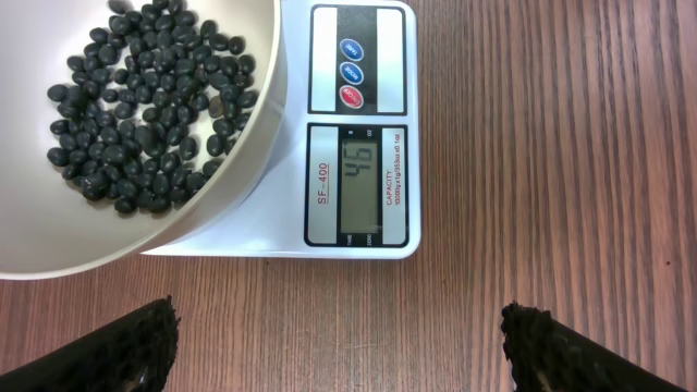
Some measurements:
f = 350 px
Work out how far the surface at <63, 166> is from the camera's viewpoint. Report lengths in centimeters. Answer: 18.1 centimeters
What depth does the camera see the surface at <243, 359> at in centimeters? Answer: 20.3 centimeters
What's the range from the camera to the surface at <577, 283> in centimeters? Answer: 19.4 centimeters
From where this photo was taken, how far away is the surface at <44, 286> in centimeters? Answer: 22.0 centimeters
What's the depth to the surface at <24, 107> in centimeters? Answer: 18.0 centimeters
